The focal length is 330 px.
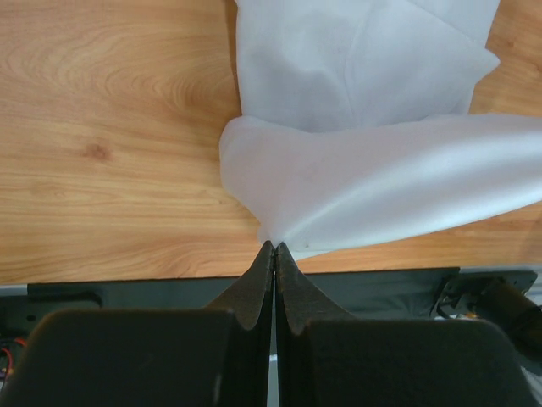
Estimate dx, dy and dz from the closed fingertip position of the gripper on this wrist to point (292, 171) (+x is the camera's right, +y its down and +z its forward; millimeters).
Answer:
(9, -38, 20)

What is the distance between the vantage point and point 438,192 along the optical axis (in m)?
0.171

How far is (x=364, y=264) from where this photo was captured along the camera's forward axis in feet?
1.255

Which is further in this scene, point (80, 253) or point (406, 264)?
point (406, 264)

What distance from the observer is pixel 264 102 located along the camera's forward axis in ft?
0.820

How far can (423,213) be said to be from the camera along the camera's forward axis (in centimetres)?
16.9

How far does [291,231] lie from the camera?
146mm

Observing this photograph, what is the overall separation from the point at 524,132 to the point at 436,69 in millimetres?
123

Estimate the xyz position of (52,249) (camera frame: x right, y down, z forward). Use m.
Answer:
(-0.175, 0.034, 0.255)

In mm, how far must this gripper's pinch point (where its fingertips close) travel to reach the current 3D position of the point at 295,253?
11

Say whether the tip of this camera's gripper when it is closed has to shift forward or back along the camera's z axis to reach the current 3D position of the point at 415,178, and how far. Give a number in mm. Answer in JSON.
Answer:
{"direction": "forward", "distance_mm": 19}

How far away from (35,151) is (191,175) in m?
0.105

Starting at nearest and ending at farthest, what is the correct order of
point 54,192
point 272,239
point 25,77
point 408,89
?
point 272,239, point 25,77, point 54,192, point 408,89

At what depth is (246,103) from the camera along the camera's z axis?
0.248m

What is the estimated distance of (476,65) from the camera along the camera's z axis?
0.962 ft

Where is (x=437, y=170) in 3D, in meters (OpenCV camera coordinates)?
(0.084, -0.019, 0.171)

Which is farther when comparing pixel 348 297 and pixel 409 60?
pixel 348 297

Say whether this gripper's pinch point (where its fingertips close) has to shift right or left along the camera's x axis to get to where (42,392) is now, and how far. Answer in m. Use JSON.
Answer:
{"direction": "left", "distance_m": 0.019}

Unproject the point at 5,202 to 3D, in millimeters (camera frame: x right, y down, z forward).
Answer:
(-190, -3, 229)

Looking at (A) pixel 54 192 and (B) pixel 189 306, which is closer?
(A) pixel 54 192

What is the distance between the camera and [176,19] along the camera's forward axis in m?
0.213

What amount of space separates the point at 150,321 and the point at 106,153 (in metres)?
0.237

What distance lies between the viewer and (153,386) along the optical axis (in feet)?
0.094

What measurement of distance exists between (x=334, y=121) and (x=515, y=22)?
0.196 m

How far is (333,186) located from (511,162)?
4.36 inches

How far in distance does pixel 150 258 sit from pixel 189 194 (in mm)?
69

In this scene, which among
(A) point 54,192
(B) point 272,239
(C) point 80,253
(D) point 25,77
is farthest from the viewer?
(C) point 80,253
